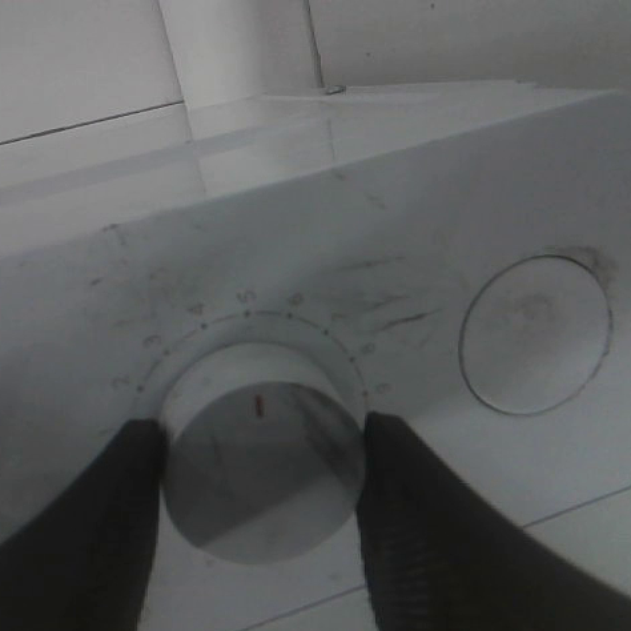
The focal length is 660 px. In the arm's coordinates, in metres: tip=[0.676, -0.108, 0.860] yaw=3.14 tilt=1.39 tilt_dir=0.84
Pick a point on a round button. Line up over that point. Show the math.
Round button: pixel (533, 333)
Going straight down, the gripper lands at: (258, 466)
Offset right in the image: about -0.013 m (measured parallel to the ground, though from here the point appears right of the landing spot)
Offset up in the image: about -0.012 m (measured parallel to the ground, though from here the point appears above the landing spot)
Image right, in the arm's axes = (cos(yaw), sin(yaw)) = (cos(3.14), sin(3.14)) = (-1.000, 0.002)
Image up, in the arm's axes = (-sin(yaw), cos(yaw)) = (-0.002, -1.000)
Move = offset right * image right + offset up * image up = -0.013 * (-1.000, 0.002) + (-0.012) * (-0.002, -1.000) = (0.013, 0.012) m
Goal = tip + move = (0.676, -0.108) + (0.013, 0.012) = (0.689, -0.096) m
Length of the move = sqrt(0.013^2 + 0.012^2) = 0.018 m
Lined up already (within 0.02 m)? 0.018 < 0.02, so yes
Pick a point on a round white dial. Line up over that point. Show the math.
Round white dial: pixel (258, 427)
Going straight down, the gripper lands at: (258, 466)
Offset right in the image: about -0.005 m
Offset up in the image: about 0.009 m
Image right, in the arm's axes = (cos(yaw), sin(yaw)) = (cos(3.14), sin(3.14)) = (-1.000, 0.002)
Image up, in the arm's axes = (-sin(yaw), cos(yaw)) = (-0.002, -1.000)
Move = offset right * image right + offset up * image up = -0.005 * (-1.000, 0.002) + 0.009 * (-0.002, -1.000) = (0.005, -0.009) m
Goal = tip + move = (0.676, -0.108) + (0.005, -0.009) = (0.681, -0.117) m
Length of the move = sqrt(0.005^2 + (-0.009)^2) = 0.010 m
Lined up already (within 0.02 m)? 0.010 < 0.02, so yes
